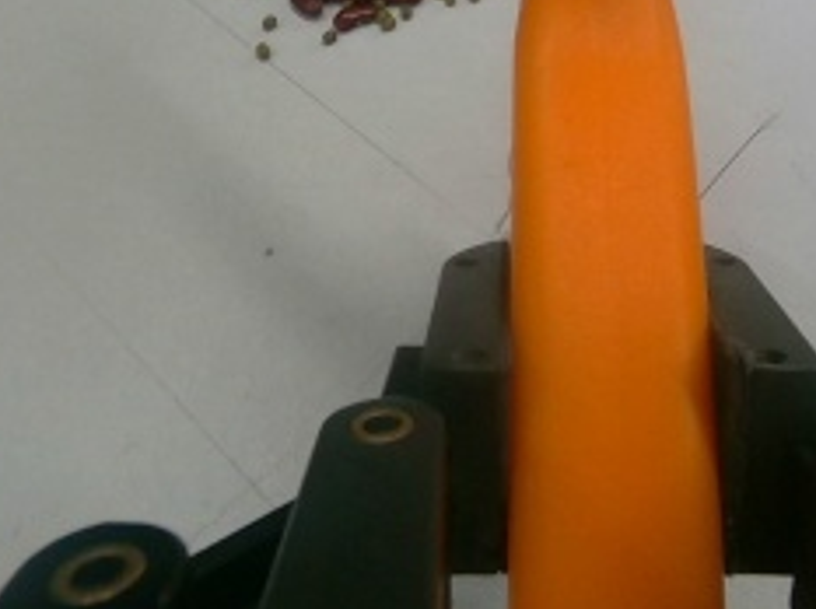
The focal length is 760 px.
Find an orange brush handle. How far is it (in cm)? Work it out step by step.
Pixel: (604, 194)
Opposite edges: (509, 265), (702, 260)
Span in the image = √((702 - 509)² + (265 - 260)²) = 193 px
True span ≈ 2.3 cm
Distance = focal length × true span / span in the image = 760 × 2.3 / 193 = 9.1 cm
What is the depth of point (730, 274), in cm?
9.9
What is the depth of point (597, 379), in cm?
8.3
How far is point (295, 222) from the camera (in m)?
0.224
